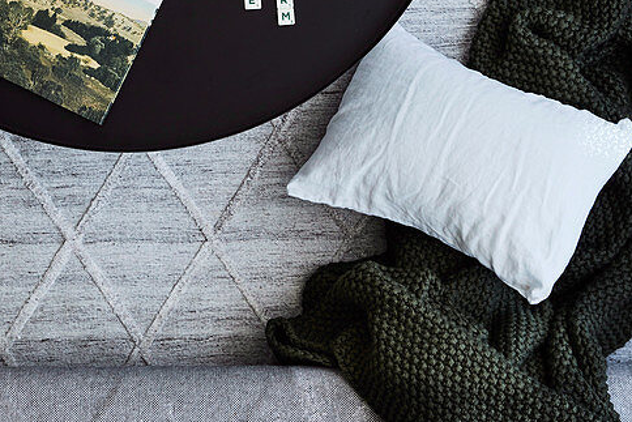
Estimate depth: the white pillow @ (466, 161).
Roughly 1561 millimeters.
